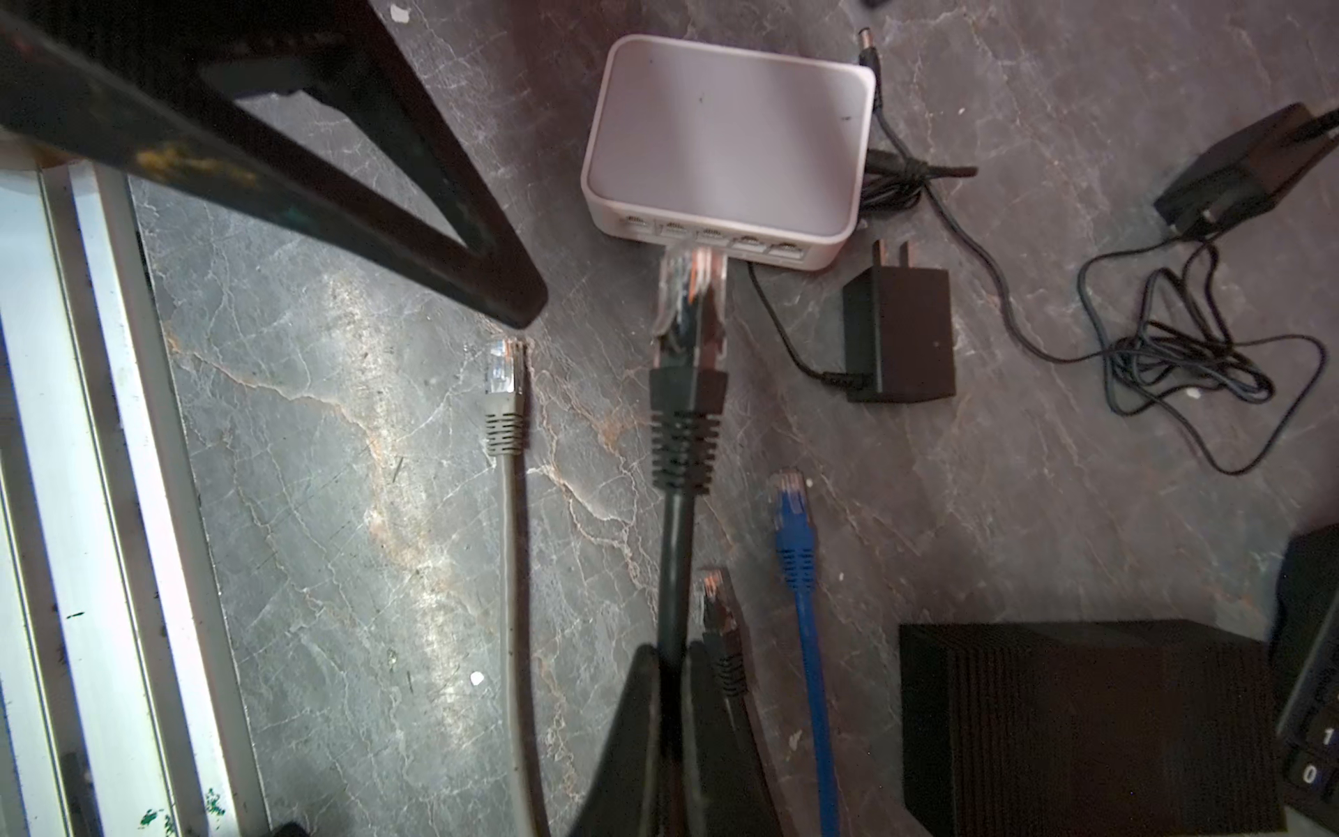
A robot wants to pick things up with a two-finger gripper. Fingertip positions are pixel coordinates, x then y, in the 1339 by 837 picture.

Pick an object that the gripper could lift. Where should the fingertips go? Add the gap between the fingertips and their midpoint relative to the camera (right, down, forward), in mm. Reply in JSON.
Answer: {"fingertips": [[653, 668], [789, 597]], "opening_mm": 60, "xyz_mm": [24, 83, 185]}

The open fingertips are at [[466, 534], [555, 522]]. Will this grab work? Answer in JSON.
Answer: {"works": true}

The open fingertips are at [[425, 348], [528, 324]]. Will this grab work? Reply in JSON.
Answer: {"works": false, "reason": "slips"}

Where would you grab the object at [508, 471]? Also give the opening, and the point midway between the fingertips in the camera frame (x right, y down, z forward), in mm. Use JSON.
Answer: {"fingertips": [[472, 527], [548, 521]], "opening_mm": 28, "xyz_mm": [-57, 42, 180]}

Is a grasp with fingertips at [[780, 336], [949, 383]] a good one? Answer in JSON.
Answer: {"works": true}

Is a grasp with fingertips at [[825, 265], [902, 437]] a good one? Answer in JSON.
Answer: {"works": false, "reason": "blocked"}

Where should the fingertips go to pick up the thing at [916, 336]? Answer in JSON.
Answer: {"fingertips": [[865, 255], [884, 434]]}

